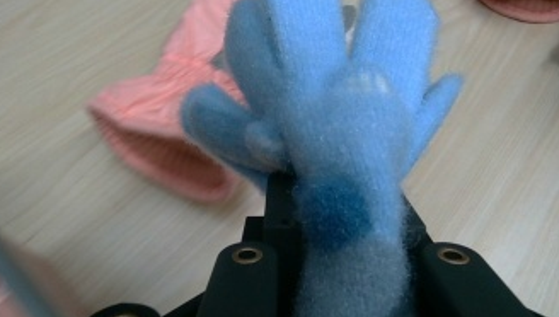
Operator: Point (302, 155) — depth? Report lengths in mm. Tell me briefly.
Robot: From the viewpoint of this photo, point (302, 155) is 84 mm away.
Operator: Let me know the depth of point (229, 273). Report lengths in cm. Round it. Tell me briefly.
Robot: From the lens, point (229, 273) is about 7 cm away.
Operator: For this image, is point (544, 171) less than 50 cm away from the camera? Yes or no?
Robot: yes
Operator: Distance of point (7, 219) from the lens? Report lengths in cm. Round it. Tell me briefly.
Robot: The camera sees point (7, 219) at a depth of 23 cm.
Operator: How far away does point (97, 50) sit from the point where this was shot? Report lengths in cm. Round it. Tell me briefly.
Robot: In this image, the depth of point (97, 50) is roughly 29 cm.
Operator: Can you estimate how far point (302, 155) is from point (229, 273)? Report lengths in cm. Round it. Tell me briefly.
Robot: A straight line from point (229, 273) to point (302, 155) would be 3 cm long.
